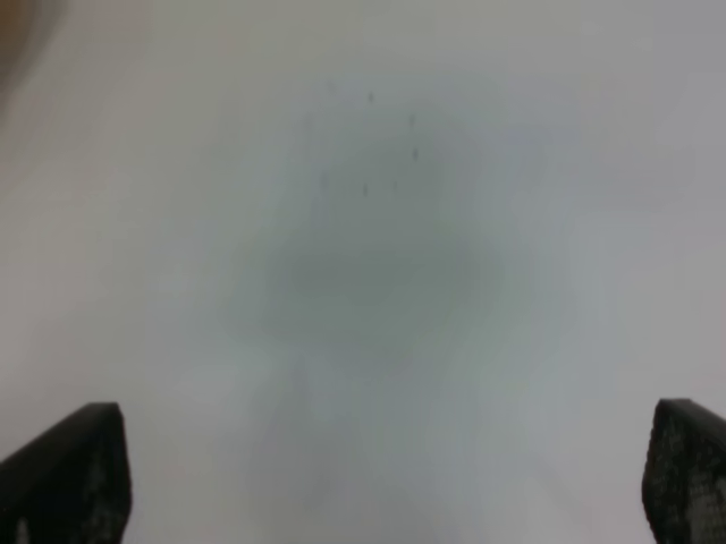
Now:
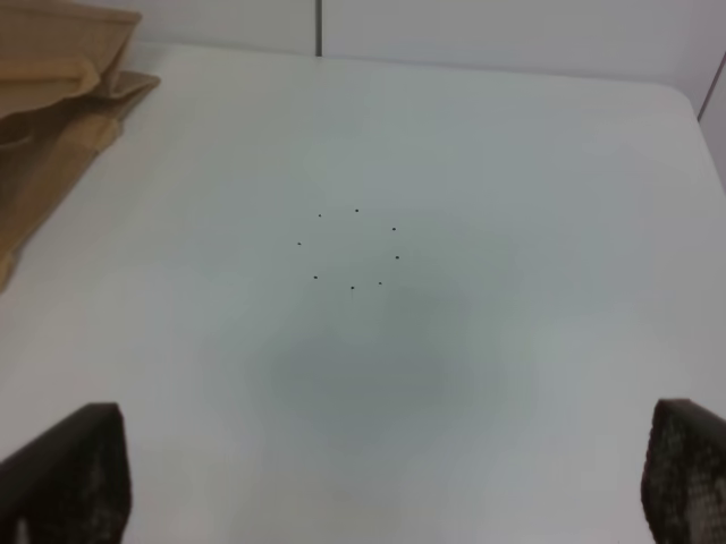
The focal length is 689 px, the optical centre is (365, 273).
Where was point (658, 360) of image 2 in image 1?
[698, 268]
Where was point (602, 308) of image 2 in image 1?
[640, 209]
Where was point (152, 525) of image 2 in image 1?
[157, 450]
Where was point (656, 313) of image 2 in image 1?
[698, 214]
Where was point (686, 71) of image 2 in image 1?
out of view
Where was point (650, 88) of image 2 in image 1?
out of view
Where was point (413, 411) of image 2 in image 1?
[429, 328]
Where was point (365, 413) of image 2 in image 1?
[378, 329]
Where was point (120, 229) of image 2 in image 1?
[107, 122]
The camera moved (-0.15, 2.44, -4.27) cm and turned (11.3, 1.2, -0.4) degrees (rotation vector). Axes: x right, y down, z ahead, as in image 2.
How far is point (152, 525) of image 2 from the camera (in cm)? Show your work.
Same point in image 1: (157, 450)
Lens distortion: small
Corrected for the turn = (157, 450) rotated by (-11.3, -1.2, 0.4) degrees = (123, 605)
Disparity in y = 605 − 525 = 80 px
Pixels from centre = 605 − 273 = 332 px
Depth = (focal length × move down − pixels from centre × move ahead) ÷ disparity = (689 × 2.44 − 332 × (-4.27)) ÷ 80 = (1681.16 − (-1417.64)) ÷ 80 = 3098.8 ÷ 80 = 38.7 cm
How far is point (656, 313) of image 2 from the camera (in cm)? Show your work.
Same point in image 1: (698, 214)
Lens distortion: small
Corrected for the turn = (698, 214) rotated by (-11.3, -1.2, 0.4) degrees = (681, 353)
Disparity in y = 353 − 313 = 40 px
Pixels from centre = 353 − 273 = 80 px
Depth = (focal length × move down − pixels from centre × move ahead) ÷ disparity = (689 × 2.44 − 80 × (-4.27)) ÷ 40 = (1681.16 − (-341.6)) ÷ 40 = 2022.76 ÷ 40 = 50.6 cm
